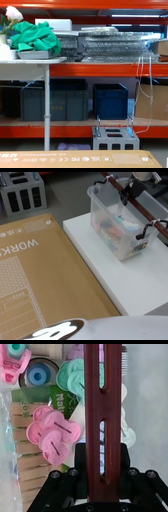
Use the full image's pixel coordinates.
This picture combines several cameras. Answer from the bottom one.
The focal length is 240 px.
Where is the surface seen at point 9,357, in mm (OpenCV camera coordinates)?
(-82, -78, 268)

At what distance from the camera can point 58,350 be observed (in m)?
0.286

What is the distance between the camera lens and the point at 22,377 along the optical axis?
10.99 inches

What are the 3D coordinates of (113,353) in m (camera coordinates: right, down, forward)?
(0.017, -0.043, 0.140)

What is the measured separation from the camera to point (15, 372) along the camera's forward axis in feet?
0.886

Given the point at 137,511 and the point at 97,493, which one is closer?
the point at 137,511

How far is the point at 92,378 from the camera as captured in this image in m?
0.140

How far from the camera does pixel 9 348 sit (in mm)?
264

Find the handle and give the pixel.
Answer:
(102, 369)

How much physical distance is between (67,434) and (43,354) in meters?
0.101

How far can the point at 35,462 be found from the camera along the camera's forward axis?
29.1 cm

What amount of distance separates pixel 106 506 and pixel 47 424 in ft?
0.509

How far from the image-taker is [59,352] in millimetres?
287

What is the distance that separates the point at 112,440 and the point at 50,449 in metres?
0.126

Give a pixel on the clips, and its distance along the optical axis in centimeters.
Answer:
(51, 434), 25.9 centimeters

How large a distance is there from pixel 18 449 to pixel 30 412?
45mm

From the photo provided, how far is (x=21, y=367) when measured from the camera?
10.54 inches

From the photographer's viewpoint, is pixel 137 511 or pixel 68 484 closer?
pixel 137 511
